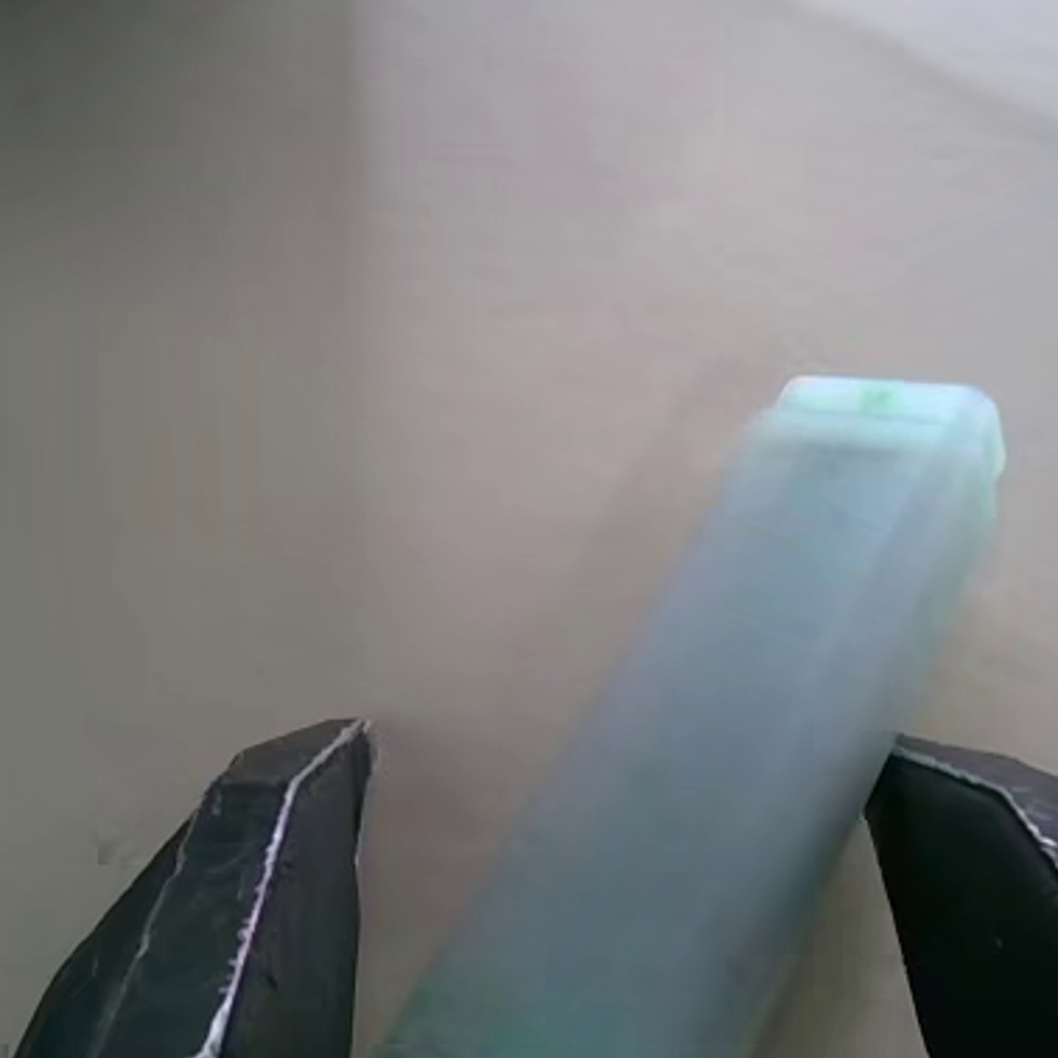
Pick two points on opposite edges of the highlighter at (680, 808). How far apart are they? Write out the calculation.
True span ~ 2.4 cm
Edges: (565, 757), (827, 875)
Span in the image = sqrt((827 - 565)**2 + (875 - 757)**2) = 287 px
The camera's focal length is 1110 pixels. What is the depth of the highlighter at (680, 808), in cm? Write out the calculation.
Depth = focal length * true span / span in the image = 1110 * 2.4 / 287 = 9.3 cm
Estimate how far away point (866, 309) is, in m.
0.131
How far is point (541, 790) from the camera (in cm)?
10.0
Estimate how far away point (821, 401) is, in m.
0.107
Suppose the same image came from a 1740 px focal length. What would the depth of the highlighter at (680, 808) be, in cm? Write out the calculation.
Depth = focal length * true span / span in the image = 1740 * 2.4 / 287 = 14.6 cm
